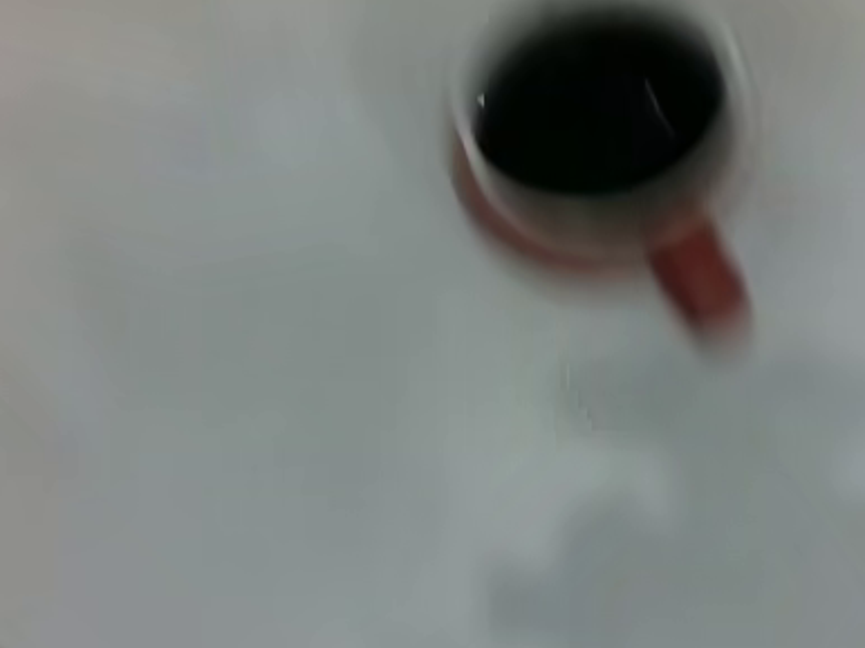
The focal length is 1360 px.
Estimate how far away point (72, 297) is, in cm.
48.3
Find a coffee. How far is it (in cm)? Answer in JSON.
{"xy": [606, 97], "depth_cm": 43.6}
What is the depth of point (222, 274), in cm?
47.9
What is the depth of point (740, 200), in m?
0.469
